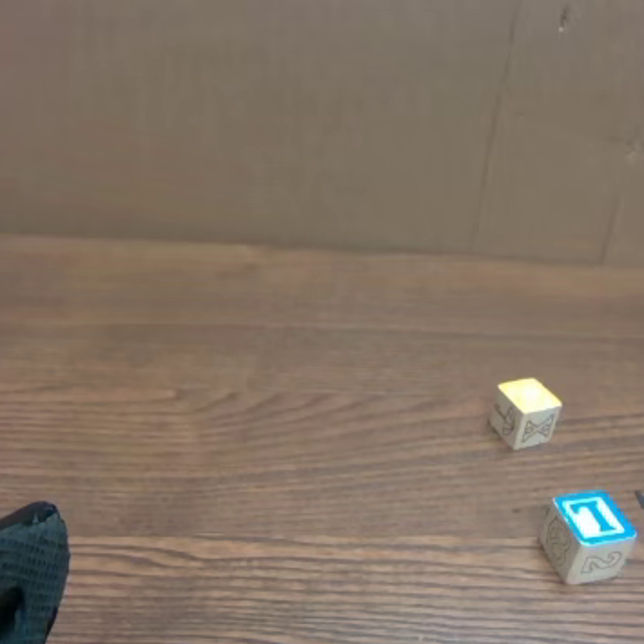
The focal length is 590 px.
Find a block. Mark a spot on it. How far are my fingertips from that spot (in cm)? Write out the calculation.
Where the fingertips would meet: pixel (360, 537), depth: about 9.5 cm
Block: pixel (586, 534), depth: about 27.8 cm
Ahead = object depth - fingertip depth = 27.8 - 9.5 = 18.3 cm
Right of the fingertips: about 10.5 cm
Down from the fingertips: about 6.4 cm
Straight-line distance = sqrt(ahead^2 + right^2 + down^2) = sqrt(18.3^2 + 10.5^2 + 6.4^2) = 22.0 cm
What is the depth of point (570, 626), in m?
0.268
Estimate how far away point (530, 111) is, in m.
0.573
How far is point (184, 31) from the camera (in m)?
0.524
